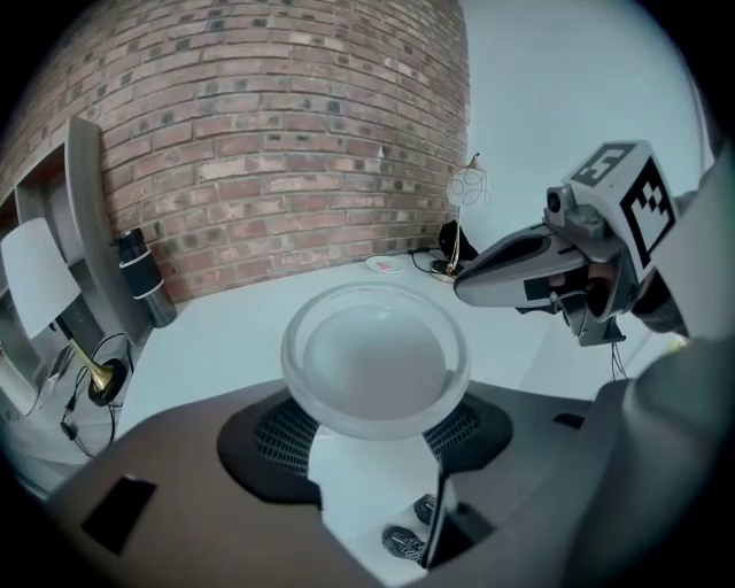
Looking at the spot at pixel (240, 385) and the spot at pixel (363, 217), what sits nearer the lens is the spot at pixel (240, 385).
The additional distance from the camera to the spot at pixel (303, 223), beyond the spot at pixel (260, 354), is 20.8 cm.
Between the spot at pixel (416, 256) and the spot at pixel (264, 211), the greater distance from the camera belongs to the spot at pixel (416, 256).
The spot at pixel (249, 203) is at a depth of 38.6 cm.
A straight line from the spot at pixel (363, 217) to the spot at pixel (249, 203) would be 36.4 cm long.
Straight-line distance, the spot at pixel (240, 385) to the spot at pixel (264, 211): 43.0 cm.
